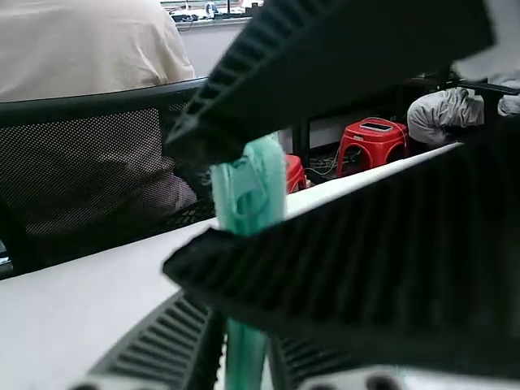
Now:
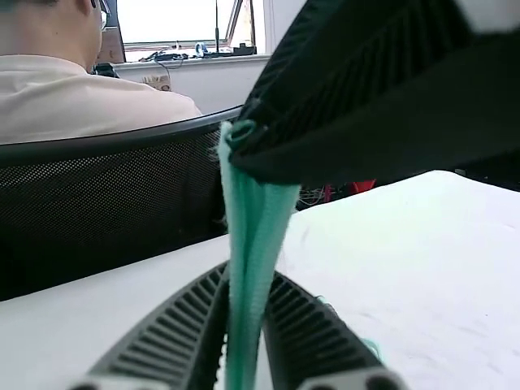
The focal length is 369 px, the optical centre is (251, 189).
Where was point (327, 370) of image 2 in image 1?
on the gripper
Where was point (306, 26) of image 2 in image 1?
on the gripper
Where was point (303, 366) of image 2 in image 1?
on the gripper
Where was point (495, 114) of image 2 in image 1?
on the gripper
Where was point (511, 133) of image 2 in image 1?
on the gripper
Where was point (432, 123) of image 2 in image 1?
on the gripper
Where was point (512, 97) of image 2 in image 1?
on the gripper
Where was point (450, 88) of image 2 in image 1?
on the gripper
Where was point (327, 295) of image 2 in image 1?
hidden
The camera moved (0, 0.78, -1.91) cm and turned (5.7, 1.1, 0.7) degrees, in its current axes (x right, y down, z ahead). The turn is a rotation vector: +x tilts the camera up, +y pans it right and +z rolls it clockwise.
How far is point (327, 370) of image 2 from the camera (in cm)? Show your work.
Match in image 1: it moves with the camera, so can't triangulate
Estimated depth ≈ 8.1 cm
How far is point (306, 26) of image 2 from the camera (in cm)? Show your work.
Match in image 1: it moves with the camera, so can't triangulate
Estimated depth ≈ 10.3 cm
